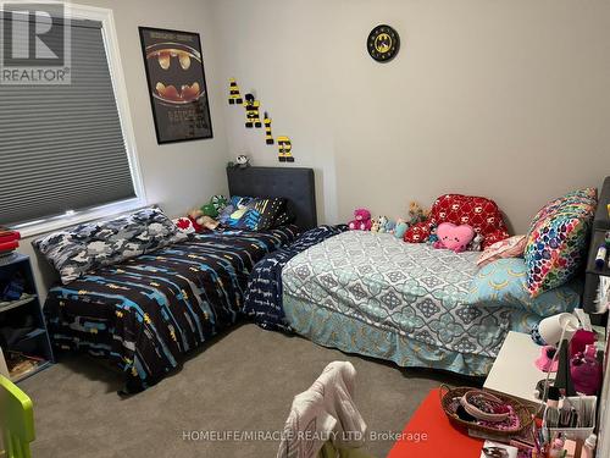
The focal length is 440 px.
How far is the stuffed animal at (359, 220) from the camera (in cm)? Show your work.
Endpoints: (349, 222), (372, 222)
True size ≈ 18.5 cm
Apparent size = 372 - 349 = 23 px
Depth = focal length * true size / apparent size = 440 * 18.5 / 23 = 353.9 cm
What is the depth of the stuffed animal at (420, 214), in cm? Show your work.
Endpoints: (413, 200), (413, 225)
True size ≈ 18.0 cm
Apparent size = 225 - 200 = 25 px
Depth = focal length * true size / apparent size = 440 * 18.0 / 25 = 316.8 cm
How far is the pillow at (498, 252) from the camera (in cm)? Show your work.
Endpoints: (479, 256), (526, 244)
True size ≈ 26.5 cm
Apparent size = sqrt((526 - 479)^2 + (256 - 244)^2) = 49 px
Depth = focal length * true size / apparent size = 440 * 26.5 / 49 = 238.0 cm
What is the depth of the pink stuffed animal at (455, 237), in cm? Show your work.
Endpoints: (435, 233), (475, 233)
True size ≈ 25.7 cm
Apparent size = 475 - 435 = 40 px
Depth = focal length * true size / apparent size = 440 * 25.7 / 40 = 282.7 cm
